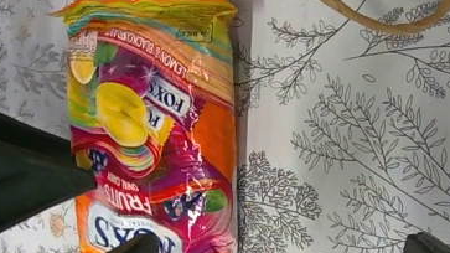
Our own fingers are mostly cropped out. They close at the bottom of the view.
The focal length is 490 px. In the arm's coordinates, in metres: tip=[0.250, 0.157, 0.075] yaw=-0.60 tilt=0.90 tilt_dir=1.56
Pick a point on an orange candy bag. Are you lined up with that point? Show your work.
Orange candy bag: pixel (150, 89)
Spot straight below the gripper: (377, 203)
Gap right in the picture ≈ -0.101 m
Gap up in the picture ≈ 0.048 m
Picture right, in the arm's axes = (cos(yaw), sin(yaw)) = (cos(-0.60), sin(-0.60)) = (0.825, -0.565)
Picture up, in the arm's axes = (-sin(yaw), cos(yaw)) = (0.565, 0.825)
Move = gap right × picture right + gap up × picture up = -0.101 × (0.825, -0.565) + 0.048 × (0.565, 0.825) = (-0.056, 0.097) m
New position = tip + move = (0.250, 0.157) + (-0.056, 0.097) = (0.194, 0.254) m
Length of the move = √((-0.056)² + 0.097²) = 0.112 m
Lined up (within 0.02 m)? 0.112 ≥ 0.02, so no
